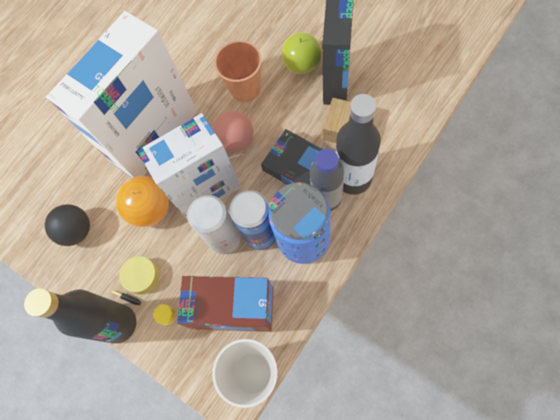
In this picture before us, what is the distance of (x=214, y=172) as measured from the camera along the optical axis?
0.746m

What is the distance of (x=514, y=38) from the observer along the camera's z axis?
1.583 m

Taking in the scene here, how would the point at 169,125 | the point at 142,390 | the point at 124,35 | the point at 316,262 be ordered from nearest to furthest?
the point at 124,35
the point at 316,262
the point at 169,125
the point at 142,390

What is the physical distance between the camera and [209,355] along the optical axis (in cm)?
76.4

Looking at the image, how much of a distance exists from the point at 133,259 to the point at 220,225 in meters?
0.190

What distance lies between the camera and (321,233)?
672 millimetres

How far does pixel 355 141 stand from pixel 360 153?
0.077 feet

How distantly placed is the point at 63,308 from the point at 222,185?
30.0 centimetres

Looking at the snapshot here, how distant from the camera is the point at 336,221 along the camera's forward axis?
81.2 cm

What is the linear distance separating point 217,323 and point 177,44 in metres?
0.527

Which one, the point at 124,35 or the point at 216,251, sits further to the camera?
the point at 216,251

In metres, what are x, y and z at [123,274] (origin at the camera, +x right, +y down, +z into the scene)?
(-0.239, 0.098, 0.789)

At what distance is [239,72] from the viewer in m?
0.894

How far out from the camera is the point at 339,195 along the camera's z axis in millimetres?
770

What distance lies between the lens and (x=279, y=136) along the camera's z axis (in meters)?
0.836

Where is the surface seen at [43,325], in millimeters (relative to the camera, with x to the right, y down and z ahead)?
(-656, 319, 1429)

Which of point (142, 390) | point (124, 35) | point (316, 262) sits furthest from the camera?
point (142, 390)

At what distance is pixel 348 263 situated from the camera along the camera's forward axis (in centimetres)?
78.9

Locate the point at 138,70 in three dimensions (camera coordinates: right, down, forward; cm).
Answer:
(-19.2, -18.9, 69.9)

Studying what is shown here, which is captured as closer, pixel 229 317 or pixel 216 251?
pixel 229 317

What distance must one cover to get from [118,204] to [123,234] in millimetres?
72

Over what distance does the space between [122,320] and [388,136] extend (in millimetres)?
504

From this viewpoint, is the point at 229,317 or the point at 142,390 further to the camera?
the point at 142,390
